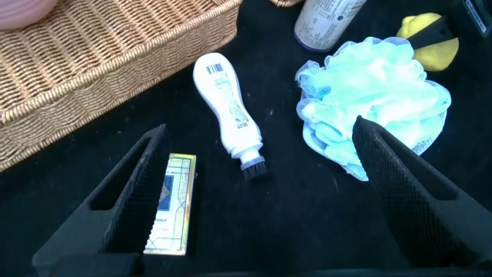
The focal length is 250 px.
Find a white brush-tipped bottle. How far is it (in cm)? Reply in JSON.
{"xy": [216, 80], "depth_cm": 27.3}
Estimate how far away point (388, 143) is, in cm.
10.0
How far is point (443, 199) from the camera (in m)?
0.078
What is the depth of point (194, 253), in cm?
24.4
